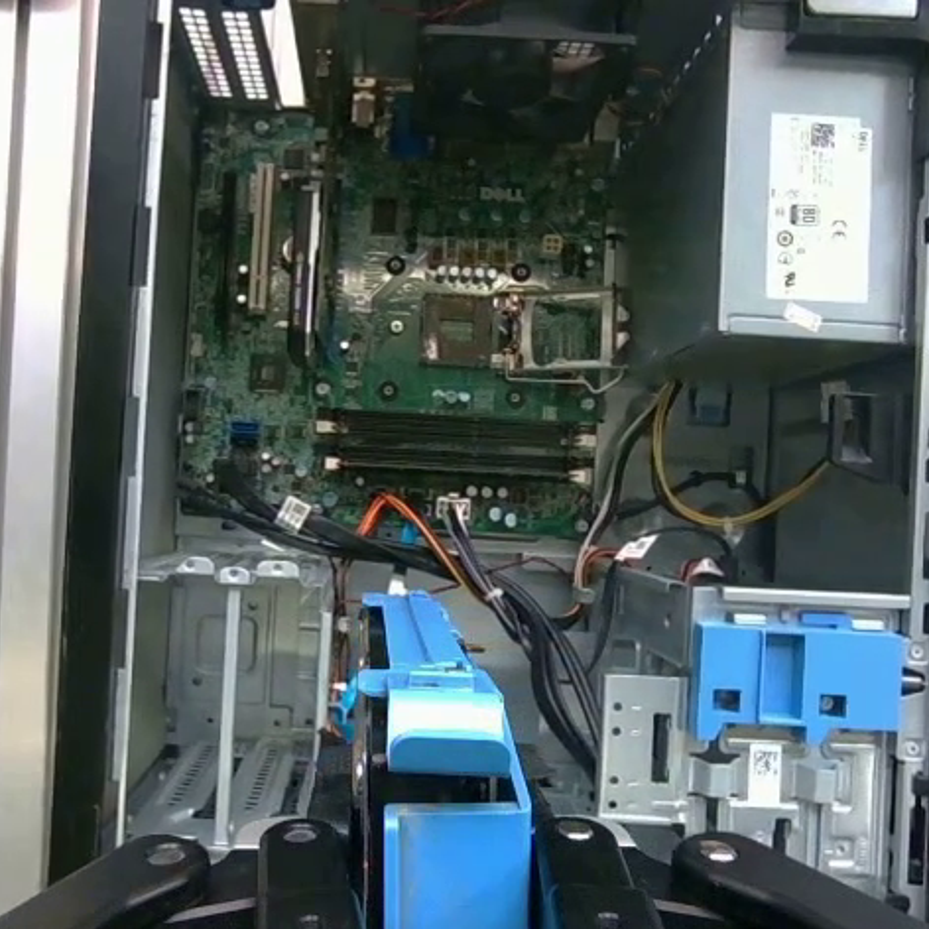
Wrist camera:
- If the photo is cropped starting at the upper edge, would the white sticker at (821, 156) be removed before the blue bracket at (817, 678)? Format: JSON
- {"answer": "yes"}
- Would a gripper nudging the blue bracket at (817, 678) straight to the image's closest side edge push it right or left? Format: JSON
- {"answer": "right"}
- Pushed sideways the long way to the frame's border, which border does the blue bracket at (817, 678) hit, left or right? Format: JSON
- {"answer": "left"}
